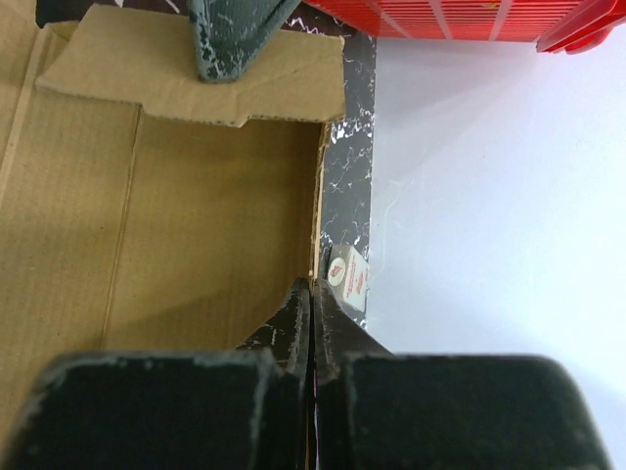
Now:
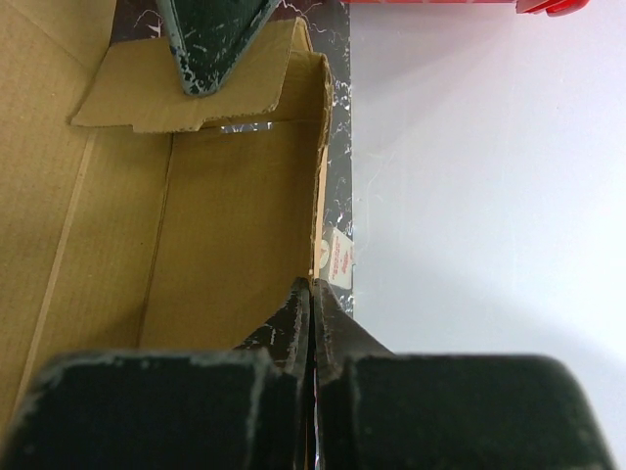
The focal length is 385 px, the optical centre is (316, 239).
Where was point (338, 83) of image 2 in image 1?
[362, 111]
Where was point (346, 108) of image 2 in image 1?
[369, 135]
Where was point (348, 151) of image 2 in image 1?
[368, 176]
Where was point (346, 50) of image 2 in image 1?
[371, 81]
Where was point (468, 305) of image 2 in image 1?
[482, 338]
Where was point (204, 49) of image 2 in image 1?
moved
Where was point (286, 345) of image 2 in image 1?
on the gripper
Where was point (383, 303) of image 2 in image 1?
[396, 330]
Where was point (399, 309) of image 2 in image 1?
[412, 338]
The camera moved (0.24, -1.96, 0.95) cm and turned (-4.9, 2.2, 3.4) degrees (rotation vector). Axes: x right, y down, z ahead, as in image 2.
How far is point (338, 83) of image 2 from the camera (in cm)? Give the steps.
Match in image 1: (362, 111)
Lens distortion: small
Corrected for the turn = (362, 111) rotated by (4.9, -2.2, -3.4) degrees = (339, 72)
Parallax in y = 72 - 83 = -11 px
Pixels from centre = 72 - 239 = -167 px
Depth = (focal length * move down - pixels from centre * move ahead) / parallax = (385 * (-1.96) - (-167) * 0.95) / (-11) = (-754.6 - (-158.65)) / (-11) = -595.95 / (-11) = 54.2 cm
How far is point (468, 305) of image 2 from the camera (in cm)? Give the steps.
Match in image 1: (482, 338)
Lens distortion: small
Corrected for the turn = (482, 338) rotated by (4.9, -2.2, -3.4) degrees = (467, 293)
Parallax in y = 293 - 305 = -12 px
Pixels from centre = 293 - 239 = 54 px
Depth = (focal length * move down - pixels from centre * move ahead) / parallax = (385 * (-1.96) - 54 * 0.95) / (-12) = (-754.6 - 51.3) / (-12) = -805.9 / (-12) = 67.2 cm
